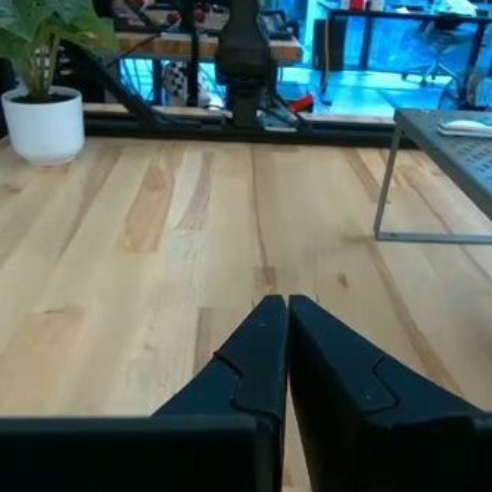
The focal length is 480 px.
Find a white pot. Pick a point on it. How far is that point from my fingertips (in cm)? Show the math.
Where the fingertips would meet: at (297, 320), depth ≈ 10.9 cm
White pot: at (44, 124), depth ≈ 58.9 cm
Ahead = object depth - fingertip depth = 58.9 - 10.9 = 48.0 cm
Right of the fingertips ≈ -26.4 cm
Down from the fingertips ≈ -15.9 cm
Distance = √(ahead² + right² + down²) = √(48.0² + (-26.4)² + (-15.9)²) = 57.0 cm
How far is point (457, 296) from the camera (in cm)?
42.2
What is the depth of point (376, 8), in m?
4.142
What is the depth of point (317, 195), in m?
0.594
